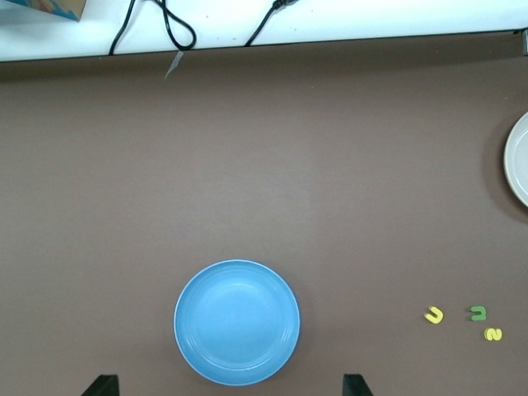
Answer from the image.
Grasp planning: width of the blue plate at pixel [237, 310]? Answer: 0.197 m
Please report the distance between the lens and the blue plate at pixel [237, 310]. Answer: 0.612 m
